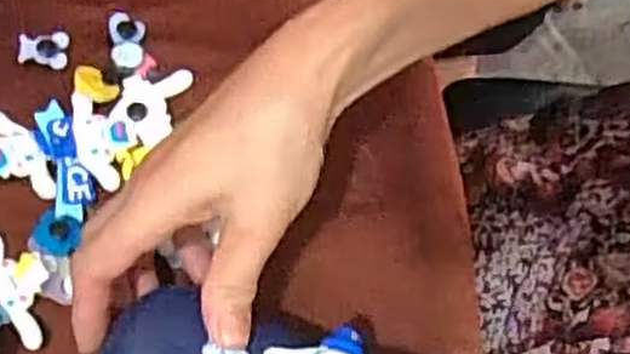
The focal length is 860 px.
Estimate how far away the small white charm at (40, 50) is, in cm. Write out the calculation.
Edges: (17, 49), (68, 49)
Physical size ≈ 2.7 cm
Apparent size = 68 − 17 = 51 px
Distance = focal length × physical size / apparent size = 860 × 2.7 / 51 = 45.5 cm
